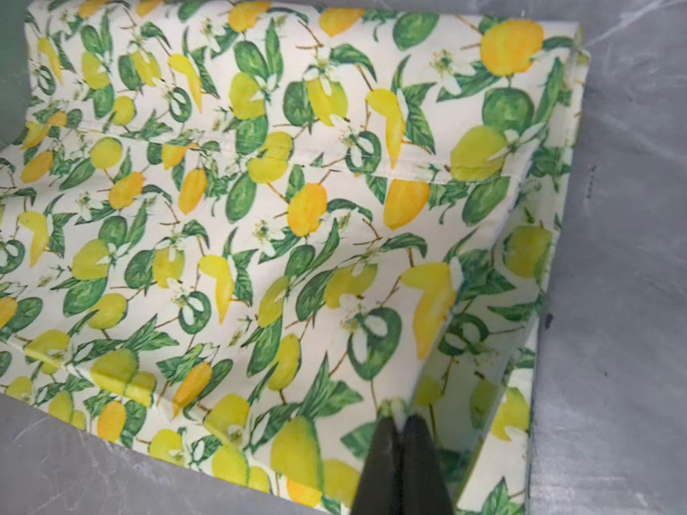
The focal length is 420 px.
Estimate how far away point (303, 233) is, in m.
0.202
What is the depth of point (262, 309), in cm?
19.9
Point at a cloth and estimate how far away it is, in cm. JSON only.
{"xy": [244, 256], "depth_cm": 21.4}
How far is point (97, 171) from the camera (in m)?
0.265
